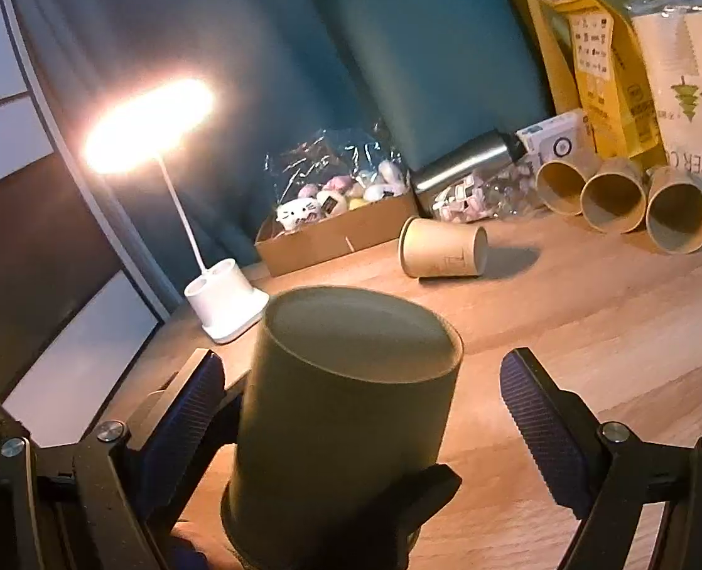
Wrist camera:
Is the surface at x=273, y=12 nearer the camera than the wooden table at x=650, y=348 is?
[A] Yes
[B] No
[B] No

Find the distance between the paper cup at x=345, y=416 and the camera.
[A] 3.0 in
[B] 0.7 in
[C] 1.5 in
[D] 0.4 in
[A] 3.0 in

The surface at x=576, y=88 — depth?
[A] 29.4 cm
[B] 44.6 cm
[B] 44.6 cm

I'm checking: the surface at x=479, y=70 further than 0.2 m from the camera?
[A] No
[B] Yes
[B] Yes

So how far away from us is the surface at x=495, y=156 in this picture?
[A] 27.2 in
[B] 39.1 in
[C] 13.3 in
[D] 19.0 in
[D] 19.0 in

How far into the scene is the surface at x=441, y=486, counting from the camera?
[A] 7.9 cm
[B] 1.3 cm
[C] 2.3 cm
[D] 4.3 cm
[A] 7.9 cm

